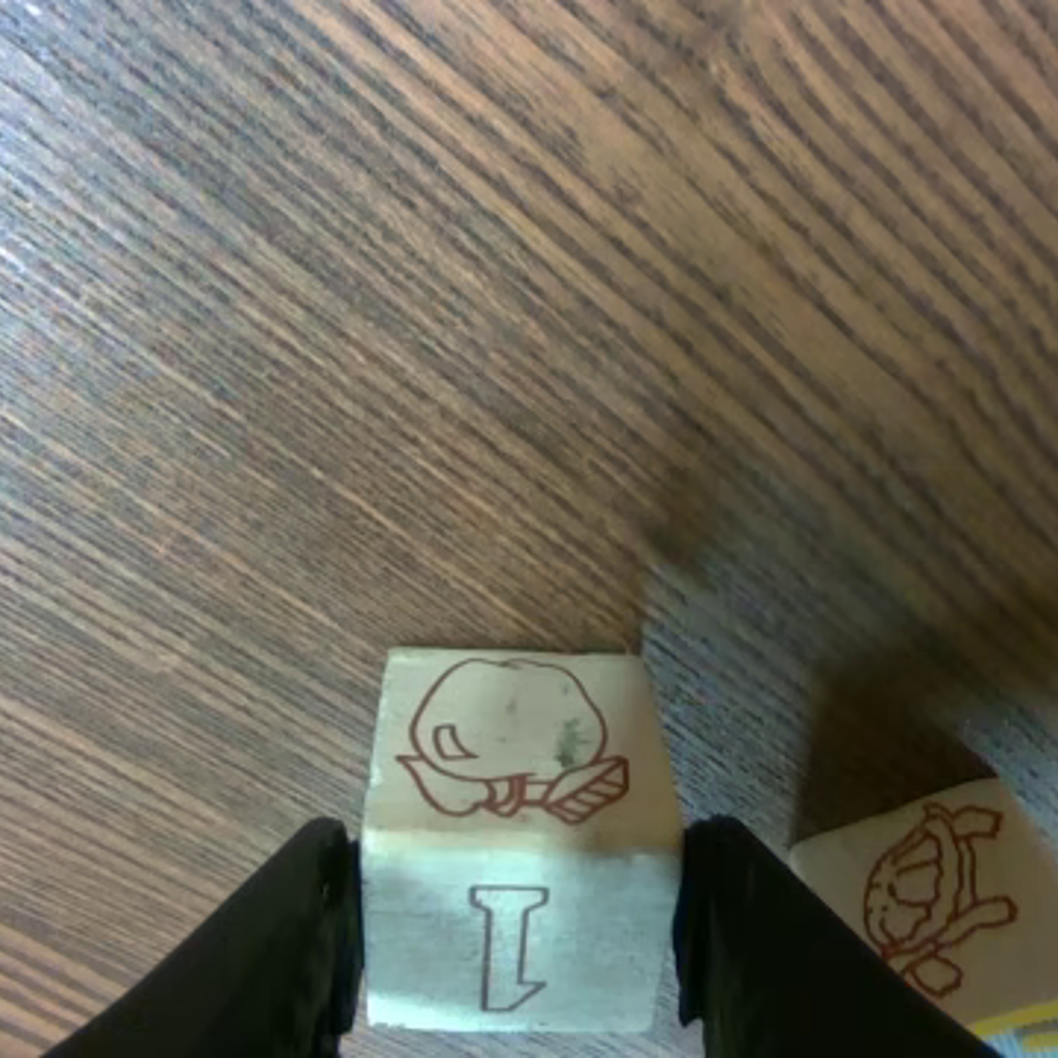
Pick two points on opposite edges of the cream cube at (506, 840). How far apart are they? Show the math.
Real size ≈ 2.9 cm
Edges: (362, 840), (680, 840)
Size in pixels = 680 - 362 = 318 px
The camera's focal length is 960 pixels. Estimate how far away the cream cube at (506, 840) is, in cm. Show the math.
Depth = focal length · real size / size in pixels = 960 · 2.9 / 318 = 8.8 cm
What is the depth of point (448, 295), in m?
0.093
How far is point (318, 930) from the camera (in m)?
0.078
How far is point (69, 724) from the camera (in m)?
0.117
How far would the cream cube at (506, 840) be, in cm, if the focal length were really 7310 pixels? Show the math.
Depth = focal length · real size / size in pixels = 7310 · 2.9 / 318 = 66.7 cm
